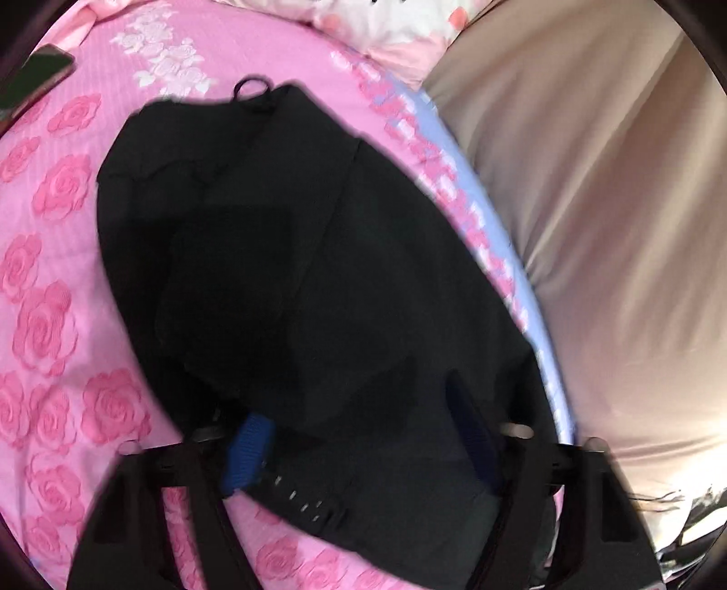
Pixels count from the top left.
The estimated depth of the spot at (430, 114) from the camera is 14.5 in.
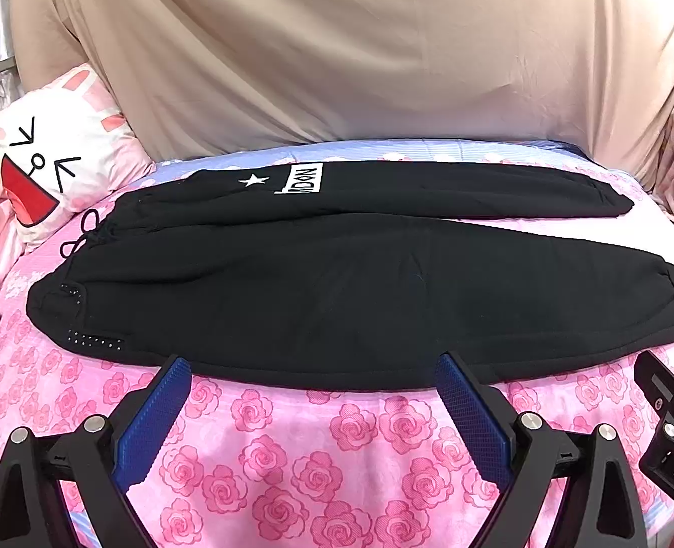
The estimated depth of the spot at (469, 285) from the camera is 8.9 in.
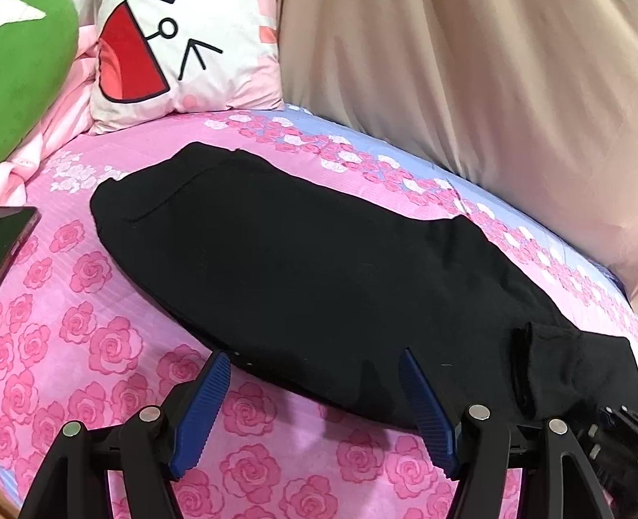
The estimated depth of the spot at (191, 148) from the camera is 9.4 in.
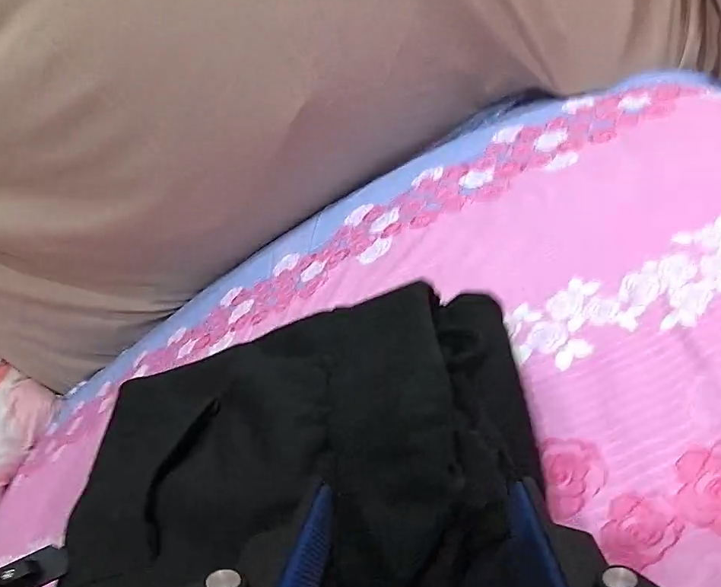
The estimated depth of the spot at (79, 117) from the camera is 17.8 in.
